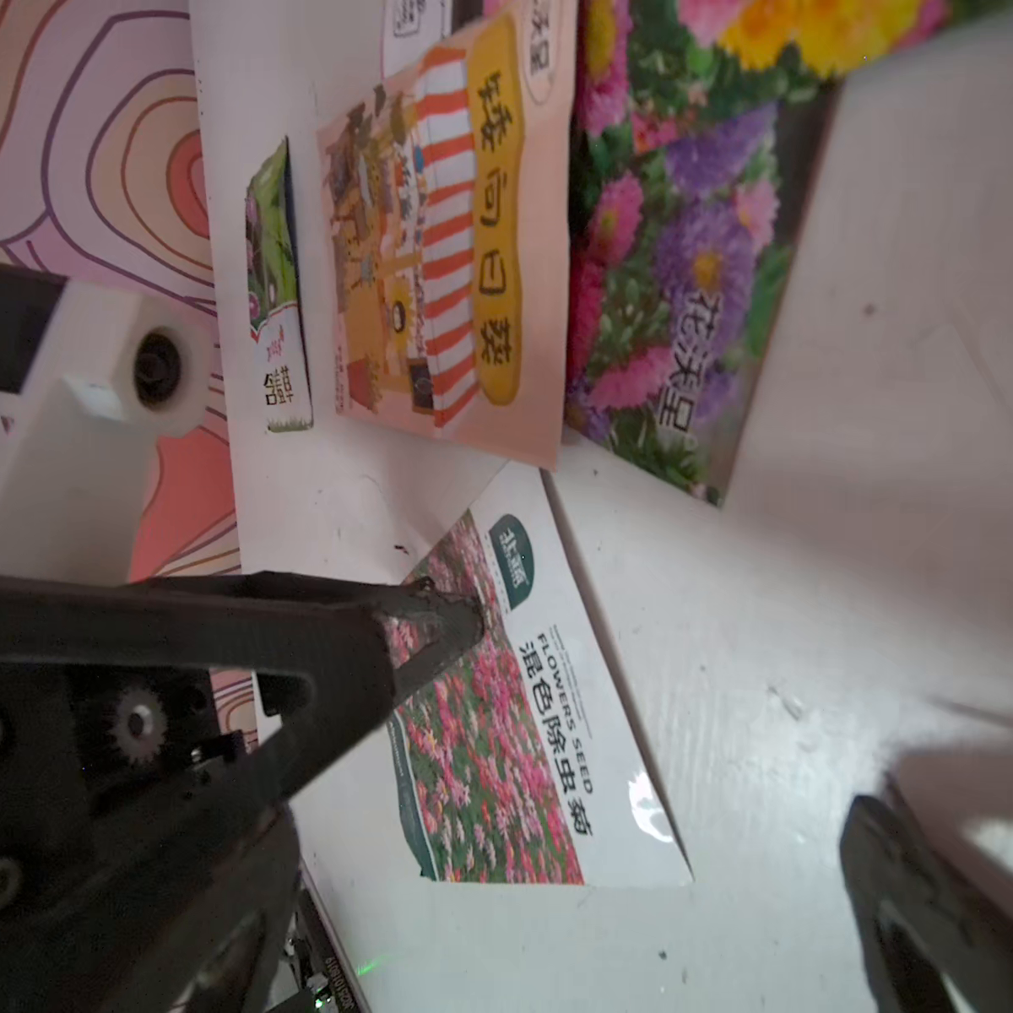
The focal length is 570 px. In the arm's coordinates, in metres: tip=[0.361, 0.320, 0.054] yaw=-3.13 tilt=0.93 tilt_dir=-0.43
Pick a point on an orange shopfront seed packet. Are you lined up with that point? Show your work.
Orange shopfront seed packet: pixel (446, 156)
Where the gripper would land if lowered vertically: (734, 743)
Gap right in the image ≈ -0.106 m
Gap up in the image ≈ 0.144 m
Image right, in the arm's axes = (cos(yaw), sin(yaw)) = (cos(-3.13), sin(-3.13)) = (-1.000, -0.012)
Image up, in the arm's axes = (-sin(yaw), cos(yaw)) = (0.012, -1.000)
Move = gap right * image right + gap up * image up = -0.106 * (-1.000, -0.012) + 0.144 * (0.012, -1.000) = (0.108, -0.143) m
New position = tip + move = (0.361, 0.320) + (0.108, -0.143) = (0.469, 0.177) m
Distance to move = sqrt(0.108^2 + (-0.143)^2) = 0.179 m
Lined up (within 0.02 m)? 0.179 >= 0.02, so no
